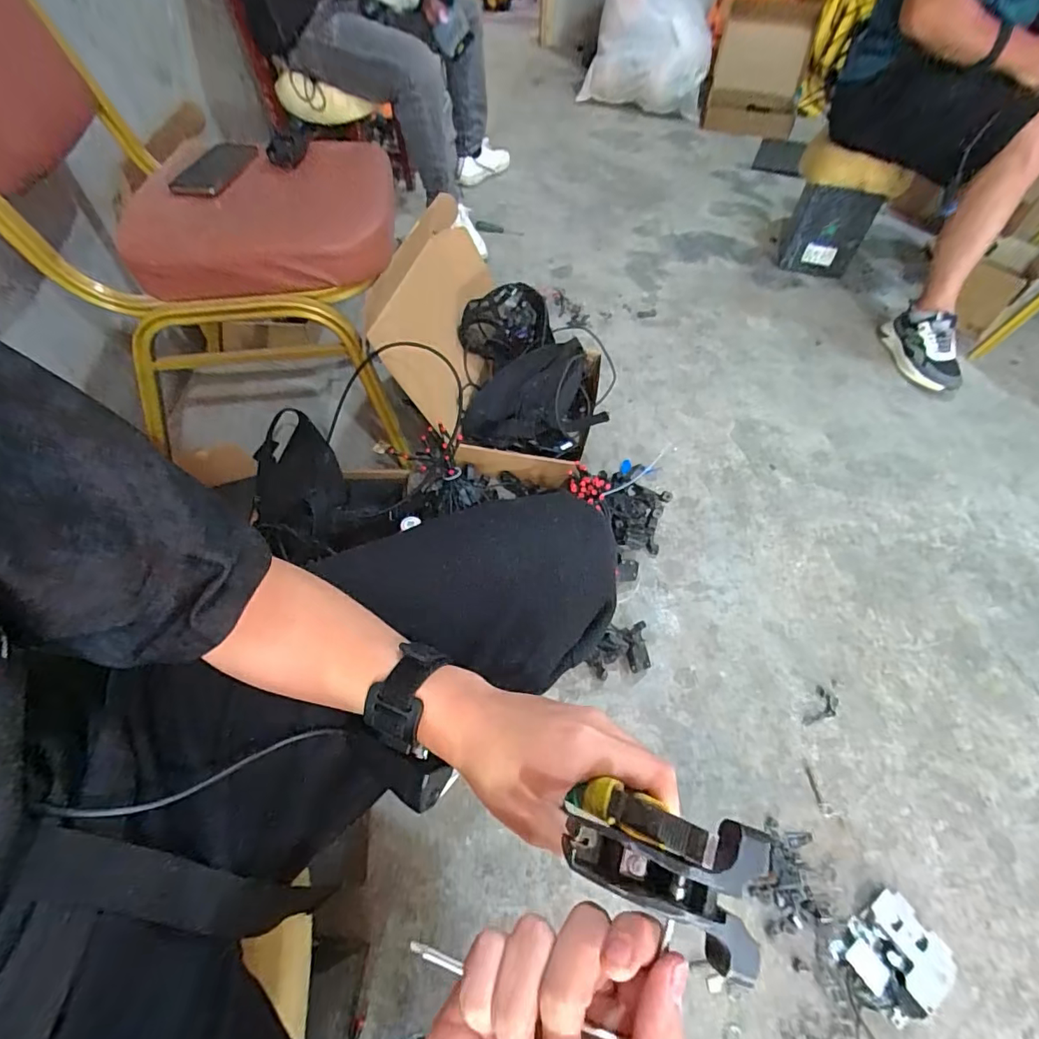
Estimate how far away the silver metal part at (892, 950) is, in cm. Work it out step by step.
Opposite edges: (850, 916), (936, 1011)
True span ≈ 15.5 cm
Apparent span = √((936 − 850)² + (1011 − 916)²) = 128 px
Focal length ≈ 510 px
Depth = focal length × true span ÷ apparent span = 510 × 15.5 ÷ 128 = 61.8 cm
